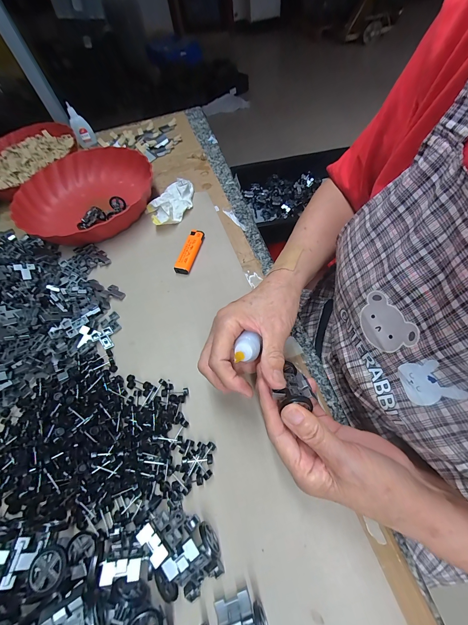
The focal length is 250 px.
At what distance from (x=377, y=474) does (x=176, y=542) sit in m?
0.171

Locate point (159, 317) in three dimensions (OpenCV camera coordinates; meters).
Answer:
(-0.105, 0.007, 0.355)

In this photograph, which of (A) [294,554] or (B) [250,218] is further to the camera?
(B) [250,218]

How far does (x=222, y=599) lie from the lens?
201 millimetres

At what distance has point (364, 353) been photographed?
0.763ft

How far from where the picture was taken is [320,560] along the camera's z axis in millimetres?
209

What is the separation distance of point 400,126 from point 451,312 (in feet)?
0.597

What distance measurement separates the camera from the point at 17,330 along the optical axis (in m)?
0.340

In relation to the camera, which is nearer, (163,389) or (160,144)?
(163,389)

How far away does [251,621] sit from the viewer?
0.191m

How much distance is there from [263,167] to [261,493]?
33.31 inches

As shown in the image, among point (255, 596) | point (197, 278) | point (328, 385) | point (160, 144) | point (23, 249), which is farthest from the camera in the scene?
point (160, 144)

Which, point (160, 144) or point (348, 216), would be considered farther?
point (160, 144)

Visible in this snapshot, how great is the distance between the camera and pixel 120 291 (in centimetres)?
38.2

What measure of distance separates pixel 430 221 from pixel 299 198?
64.8 centimetres

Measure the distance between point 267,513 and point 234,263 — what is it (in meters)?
0.304

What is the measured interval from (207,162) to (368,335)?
0.489 meters

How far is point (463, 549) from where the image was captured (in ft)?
0.559

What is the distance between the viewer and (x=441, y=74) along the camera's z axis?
17.5cm

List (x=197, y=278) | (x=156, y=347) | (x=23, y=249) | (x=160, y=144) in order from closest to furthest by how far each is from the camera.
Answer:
1. (x=156, y=347)
2. (x=197, y=278)
3. (x=23, y=249)
4. (x=160, y=144)

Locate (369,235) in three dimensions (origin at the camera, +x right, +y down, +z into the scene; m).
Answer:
(0.121, -0.068, 0.226)

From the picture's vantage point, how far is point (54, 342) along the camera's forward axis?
33.1 centimetres

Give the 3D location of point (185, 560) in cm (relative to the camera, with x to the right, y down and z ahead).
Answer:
(-3.7, 19.1, 19.5)
